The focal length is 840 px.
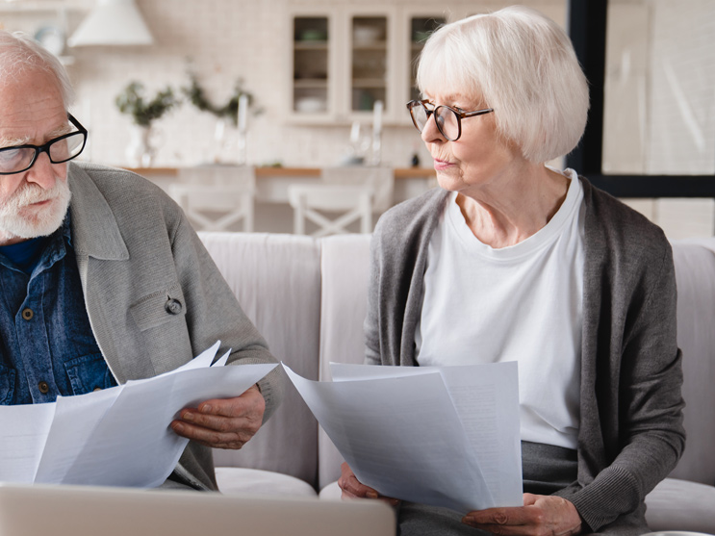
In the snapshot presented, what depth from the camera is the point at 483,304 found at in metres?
1.30

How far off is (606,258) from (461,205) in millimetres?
259

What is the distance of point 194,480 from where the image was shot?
4.00 feet

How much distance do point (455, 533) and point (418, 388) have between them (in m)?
0.39

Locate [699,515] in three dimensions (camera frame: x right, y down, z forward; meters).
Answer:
(0.59, 0.43, 1.55)

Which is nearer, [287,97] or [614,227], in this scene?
[614,227]

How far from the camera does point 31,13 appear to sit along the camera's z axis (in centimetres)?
712

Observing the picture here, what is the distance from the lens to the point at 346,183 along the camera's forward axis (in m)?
5.16

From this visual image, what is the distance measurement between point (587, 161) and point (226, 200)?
297 centimetres

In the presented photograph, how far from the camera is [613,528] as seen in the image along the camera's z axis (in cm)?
117

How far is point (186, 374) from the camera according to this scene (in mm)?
905

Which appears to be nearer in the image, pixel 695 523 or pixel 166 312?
pixel 166 312

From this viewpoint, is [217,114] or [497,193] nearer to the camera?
[497,193]

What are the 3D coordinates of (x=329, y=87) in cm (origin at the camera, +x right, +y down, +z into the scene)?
(-25, -156, 724)

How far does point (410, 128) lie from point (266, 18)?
1583mm

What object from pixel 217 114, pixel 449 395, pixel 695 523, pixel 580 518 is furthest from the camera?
pixel 217 114

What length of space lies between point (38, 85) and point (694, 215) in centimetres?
290

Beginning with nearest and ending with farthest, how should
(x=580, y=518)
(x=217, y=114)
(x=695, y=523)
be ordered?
(x=580, y=518) < (x=695, y=523) < (x=217, y=114)

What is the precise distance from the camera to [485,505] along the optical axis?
3.37 ft

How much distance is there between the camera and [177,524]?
60cm

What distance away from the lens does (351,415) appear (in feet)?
3.29

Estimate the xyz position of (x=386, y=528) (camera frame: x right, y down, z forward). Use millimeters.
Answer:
(20, 182, 594)

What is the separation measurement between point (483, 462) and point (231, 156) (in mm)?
6512
